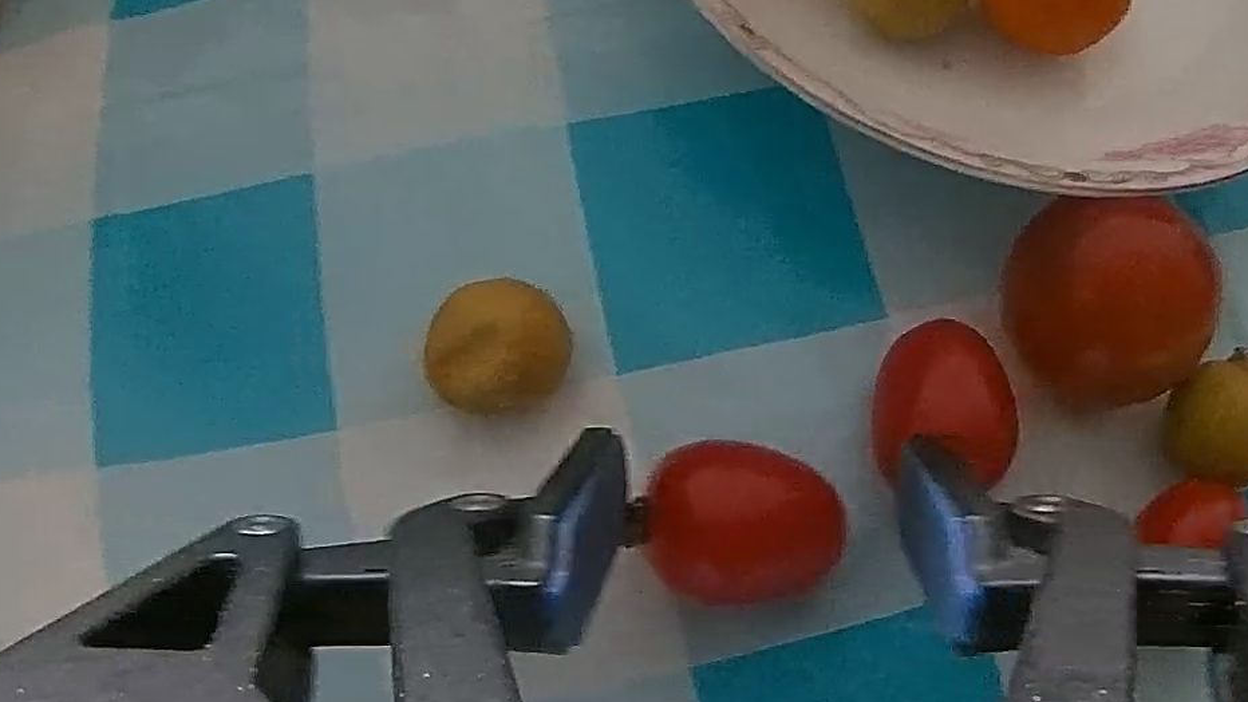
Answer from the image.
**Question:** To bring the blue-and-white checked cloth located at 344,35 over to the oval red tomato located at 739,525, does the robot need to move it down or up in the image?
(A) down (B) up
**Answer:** (A)

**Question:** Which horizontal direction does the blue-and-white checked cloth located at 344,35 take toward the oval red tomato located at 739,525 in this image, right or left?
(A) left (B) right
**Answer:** (B)

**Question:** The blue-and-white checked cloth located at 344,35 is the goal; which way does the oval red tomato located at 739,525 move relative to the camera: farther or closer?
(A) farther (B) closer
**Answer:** (A)

